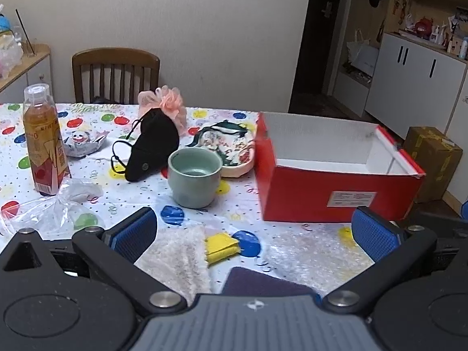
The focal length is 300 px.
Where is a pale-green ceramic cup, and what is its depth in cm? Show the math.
Position in the image: (197, 160)
Endpoints: (194, 208), (195, 147)
Apparent size = √((195 - 194)² + (208 - 147)²) = 61 px
Real size ≈ 10.5 cm
Depth = focal length × real size / apparent size = 300 × 10.5 / 61 = 51.6 cm
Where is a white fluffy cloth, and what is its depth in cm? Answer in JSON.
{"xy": [175, 259], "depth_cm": 37.7}
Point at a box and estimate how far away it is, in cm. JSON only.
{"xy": [439, 157], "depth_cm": 169.7}
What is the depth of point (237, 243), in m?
0.418
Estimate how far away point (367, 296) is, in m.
0.060
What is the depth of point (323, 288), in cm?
37.1
